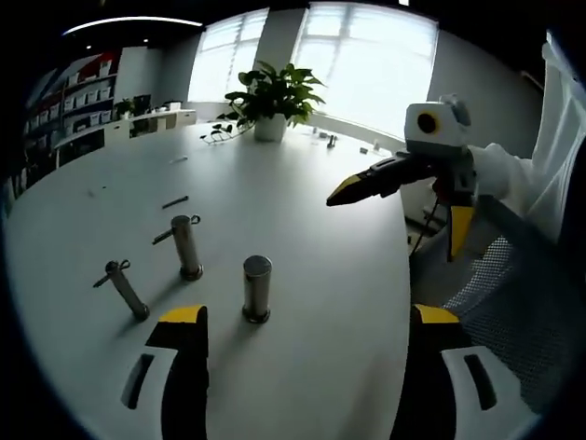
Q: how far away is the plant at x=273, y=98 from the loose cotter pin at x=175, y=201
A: I'd say 622 millimeters.
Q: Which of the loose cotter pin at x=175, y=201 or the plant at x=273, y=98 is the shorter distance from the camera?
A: The loose cotter pin is the nearer one.
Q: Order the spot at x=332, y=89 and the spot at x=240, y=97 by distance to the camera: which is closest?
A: The closer one is the spot at x=240, y=97.
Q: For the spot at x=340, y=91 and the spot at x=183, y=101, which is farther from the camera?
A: the spot at x=183, y=101
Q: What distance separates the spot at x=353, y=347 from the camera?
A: 147 millimeters or so.
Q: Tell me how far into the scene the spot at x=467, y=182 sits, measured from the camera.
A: It's about 136 millimeters away.
